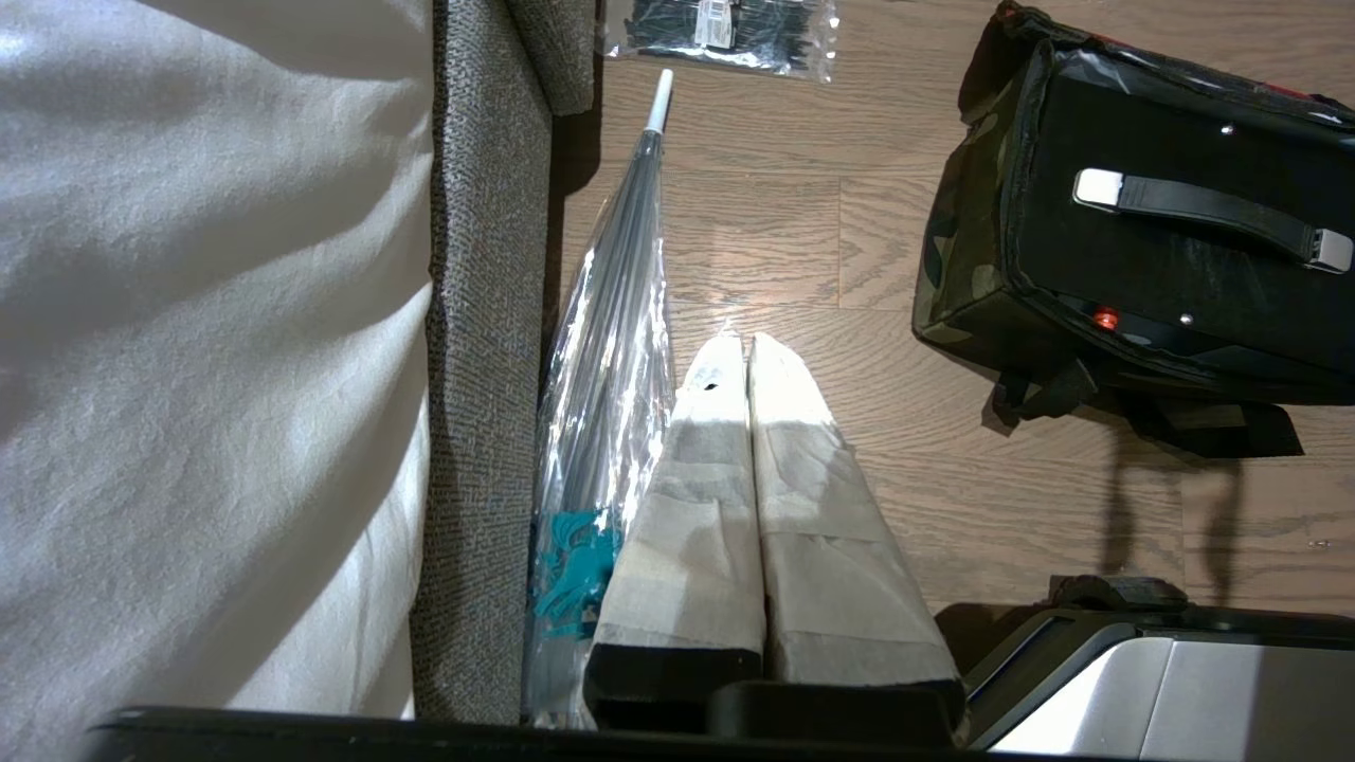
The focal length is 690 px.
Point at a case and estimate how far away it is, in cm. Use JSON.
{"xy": [1164, 275], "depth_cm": 49.0}
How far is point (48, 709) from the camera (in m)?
0.131
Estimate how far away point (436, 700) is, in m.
0.334
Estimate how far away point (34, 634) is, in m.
0.129
